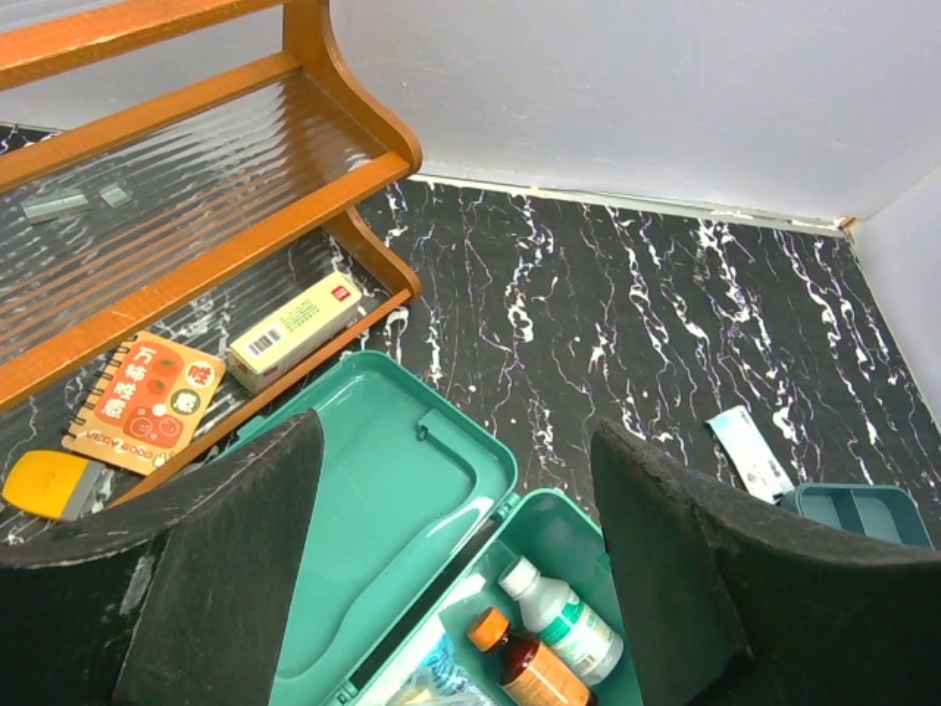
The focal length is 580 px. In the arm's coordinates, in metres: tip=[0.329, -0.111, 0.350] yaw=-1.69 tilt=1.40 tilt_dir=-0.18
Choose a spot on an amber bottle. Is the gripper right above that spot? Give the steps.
Amber bottle: at (534, 677)
Going straight down, the gripper lands at: (339, 576)
Gap right in the image ≈ 0.144 m
Gap up in the image ≈ -0.053 m
Image right, in the arm's axes = (cos(yaw), sin(yaw)) = (cos(-1.69), sin(-1.69)) = (-0.119, -0.993)
Image up, in the arm's axes = (-sin(yaw), cos(yaw)) = (0.993, -0.119)
Move = gap right · image right + gap up · image up = 0.144 · (-0.119, -0.993) + (-0.053) · (0.993, -0.119) = (-0.070, -0.137) m
New position = tip + move = (0.329, -0.111) + (-0.070, -0.137) = (0.259, -0.248) m
Distance to move = √((-0.070)² + (-0.137)²) = 0.154 m
Lined up (within 0.02 m)? 0.154 ≥ 0.02, so no
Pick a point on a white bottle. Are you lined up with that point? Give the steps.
White bottle: at (563, 621)
Going straight down, the gripper lands at: (339, 576)
Gap right in the image ≈ 0.169 m
Gap up in the image ≈ -0.017 m
Image right, in the arm's axes = (cos(yaw), sin(yaw)) = (cos(-1.69), sin(-1.69)) = (-0.119, -0.993)
Image up, in the arm's axes = (-sin(yaw), cos(yaw)) = (0.993, -0.119)
Move = gap right · image right + gap up · image up = 0.169 · (-0.119, -0.993) + (-0.017) · (0.993, -0.119) = (-0.037, -0.166) m
New position = tip + move = (0.329, -0.111) + (-0.037, -0.166) = (0.292, -0.277) m
Distance to move = √((-0.037)² + (-0.166)²) = 0.170 m
Lined up (within 0.02 m)? 0.170 ≥ 0.02, so no
